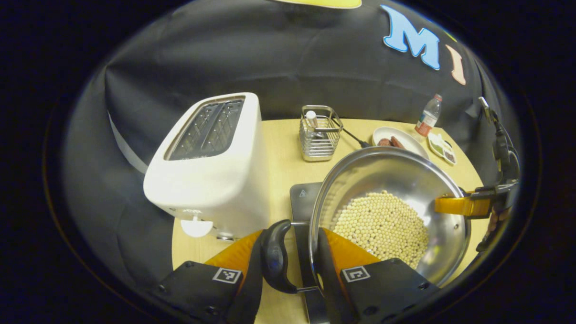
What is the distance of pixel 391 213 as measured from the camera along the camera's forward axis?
0.19 meters

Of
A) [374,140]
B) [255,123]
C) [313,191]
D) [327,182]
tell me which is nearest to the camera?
[327,182]

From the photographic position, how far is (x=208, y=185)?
113 millimetres

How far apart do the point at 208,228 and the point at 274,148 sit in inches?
11.42

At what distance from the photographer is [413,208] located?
18.9 centimetres

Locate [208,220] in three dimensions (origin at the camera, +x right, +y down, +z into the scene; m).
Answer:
(-0.082, 0.068, 0.131)

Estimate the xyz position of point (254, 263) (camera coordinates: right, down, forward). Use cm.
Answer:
(-2.3, 7.8, 8.0)

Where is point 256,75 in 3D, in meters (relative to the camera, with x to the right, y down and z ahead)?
(-0.083, -0.257, 0.333)

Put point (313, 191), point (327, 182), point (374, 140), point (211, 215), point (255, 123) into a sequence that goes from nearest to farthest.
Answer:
point (211, 215)
point (327, 182)
point (255, 123)
point (313, 191)
point (374, 140)

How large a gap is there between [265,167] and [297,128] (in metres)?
0.21

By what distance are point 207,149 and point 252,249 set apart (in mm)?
122

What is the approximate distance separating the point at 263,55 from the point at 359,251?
0.44 metres

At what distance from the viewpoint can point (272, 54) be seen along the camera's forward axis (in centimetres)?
28.8

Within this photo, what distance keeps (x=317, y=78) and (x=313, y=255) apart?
0.45 m

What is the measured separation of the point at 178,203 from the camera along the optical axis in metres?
0.10

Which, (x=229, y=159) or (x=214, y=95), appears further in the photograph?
(x=214, y=95)

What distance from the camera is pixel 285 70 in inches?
13.15

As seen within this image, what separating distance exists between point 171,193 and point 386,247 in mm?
266

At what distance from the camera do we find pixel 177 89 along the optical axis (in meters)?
0.30

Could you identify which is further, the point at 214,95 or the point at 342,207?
the point at 214,95

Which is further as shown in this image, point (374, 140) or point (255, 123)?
point (374, 140)

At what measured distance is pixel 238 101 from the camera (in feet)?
0.77

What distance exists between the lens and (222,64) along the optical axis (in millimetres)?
283
